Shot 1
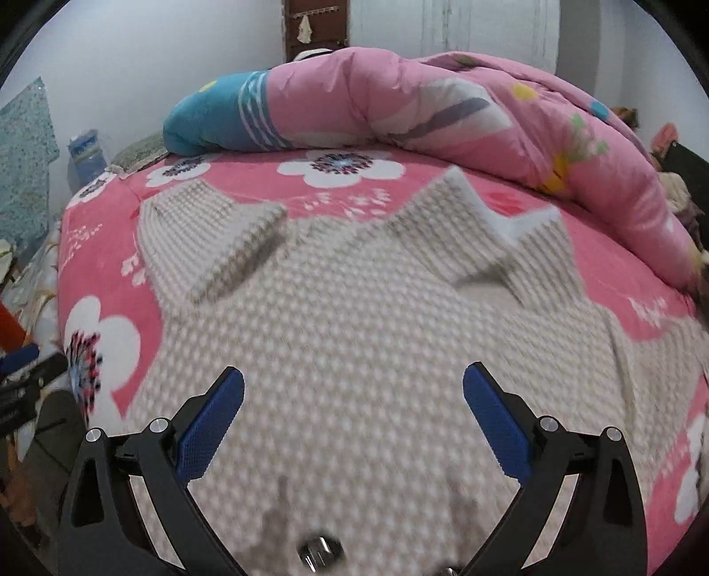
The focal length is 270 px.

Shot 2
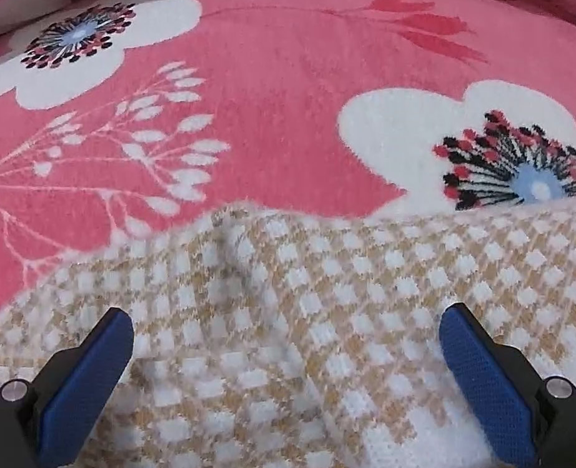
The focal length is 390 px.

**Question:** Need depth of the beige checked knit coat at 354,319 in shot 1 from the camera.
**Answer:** approx. 224 mm

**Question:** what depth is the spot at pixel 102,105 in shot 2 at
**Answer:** approx. 238 mm

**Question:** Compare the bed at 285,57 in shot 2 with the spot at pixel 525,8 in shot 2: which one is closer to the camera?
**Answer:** the bed at 285,57 in shot 2

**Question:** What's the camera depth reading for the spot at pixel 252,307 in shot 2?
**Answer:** approx. 128 mm

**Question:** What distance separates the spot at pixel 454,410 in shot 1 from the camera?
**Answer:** approx. 175 mm

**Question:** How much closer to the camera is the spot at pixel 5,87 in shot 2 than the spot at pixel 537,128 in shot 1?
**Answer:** 113 mm

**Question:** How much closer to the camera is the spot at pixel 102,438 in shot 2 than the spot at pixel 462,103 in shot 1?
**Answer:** 316 mm

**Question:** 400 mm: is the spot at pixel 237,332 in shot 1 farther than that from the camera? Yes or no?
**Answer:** no

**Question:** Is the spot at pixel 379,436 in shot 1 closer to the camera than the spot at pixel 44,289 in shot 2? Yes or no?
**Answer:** no

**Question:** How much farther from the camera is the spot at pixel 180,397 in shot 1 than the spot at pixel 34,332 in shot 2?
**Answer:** 50 mm

